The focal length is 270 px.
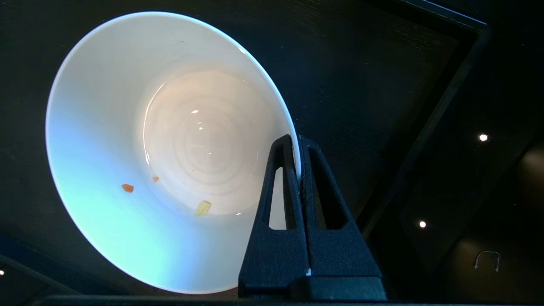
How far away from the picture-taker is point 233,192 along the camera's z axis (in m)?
0.169

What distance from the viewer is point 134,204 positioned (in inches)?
6.18

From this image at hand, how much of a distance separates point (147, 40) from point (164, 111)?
4.9cm

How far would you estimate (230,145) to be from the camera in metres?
0.163

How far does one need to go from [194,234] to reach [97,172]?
62mm

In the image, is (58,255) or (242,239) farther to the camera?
(58,255)

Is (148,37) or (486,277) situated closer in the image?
(148,37)

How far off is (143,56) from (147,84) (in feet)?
0.070

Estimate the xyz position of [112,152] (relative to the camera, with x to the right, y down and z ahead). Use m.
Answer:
(-0.089, -0.002, 0.154)

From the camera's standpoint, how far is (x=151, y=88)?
154 millimetres

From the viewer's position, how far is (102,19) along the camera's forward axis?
161mm

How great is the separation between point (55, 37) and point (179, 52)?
9.6 cm

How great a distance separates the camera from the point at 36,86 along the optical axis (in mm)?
179

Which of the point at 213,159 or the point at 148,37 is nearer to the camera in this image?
the point at 148,37

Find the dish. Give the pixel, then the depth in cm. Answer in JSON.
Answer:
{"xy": [106, 127], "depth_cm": 14.8}

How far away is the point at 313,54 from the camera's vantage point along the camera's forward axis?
15.0 cm

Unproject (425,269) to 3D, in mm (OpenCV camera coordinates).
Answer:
(96, 71, 170)

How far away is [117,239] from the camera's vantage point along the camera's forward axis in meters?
0.141
